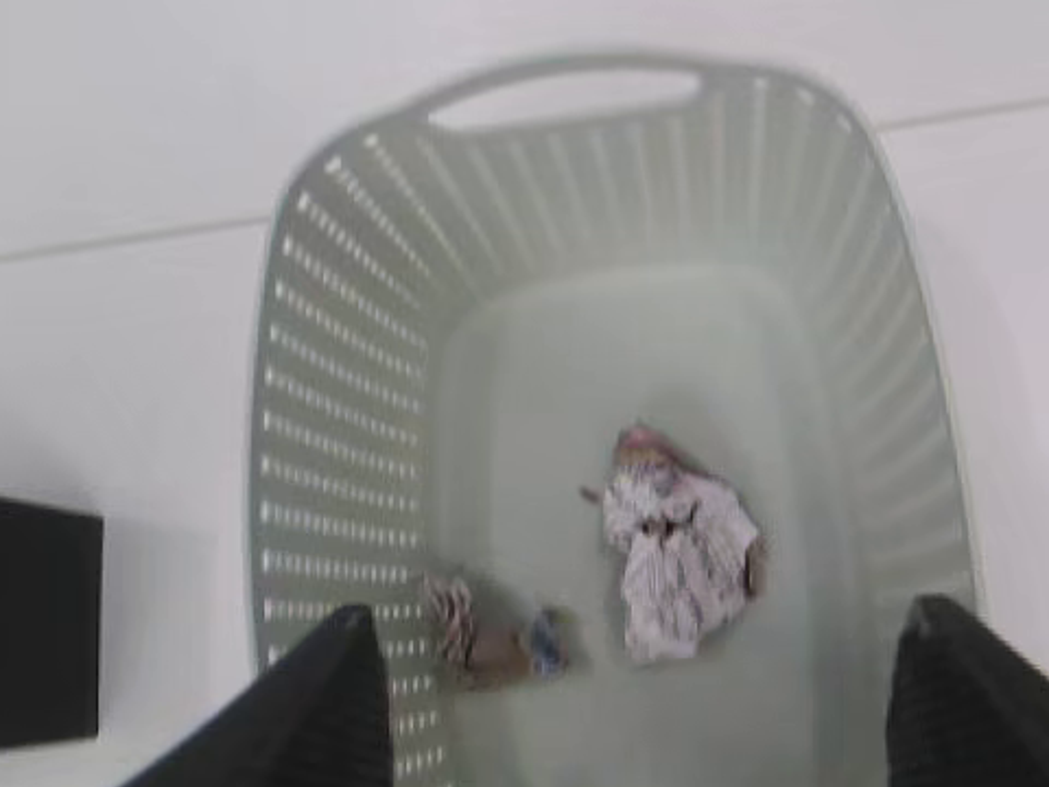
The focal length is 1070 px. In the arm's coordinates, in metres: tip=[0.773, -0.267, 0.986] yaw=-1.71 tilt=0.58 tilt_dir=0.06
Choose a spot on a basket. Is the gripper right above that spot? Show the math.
Basket: at (494, 294)
Spot straight below the gripper: (703, 588)
Offset right in the picture ≈ -0.066 m
Offset up in the picture ≈ 0.092 m
Picture right, in the arm's axes = (cos(yaw), sin(yaw)) = (cos(-1.71), sin(-1.71)) = (-0.139, -0.990)
Picture up, in the arm's axes = (-sin(yaw), cos(yaw)) = (0.990, -0.139)
Move = offset right × picture right + offset up × picture up = -0.066 × (-0.139, -0.990) + 0.092 × (0.990, -0.139) = (0.100, 0.053) m
New position = tip + move = (0.773, -0.267) + (0.100, 0.053) = (0.873, -0.214) m
Distance to move = √(0.100² + 0.053²) = 0.113 m
Lined up (within 0.02 m)? 0.113 ≥ 0.02, so no
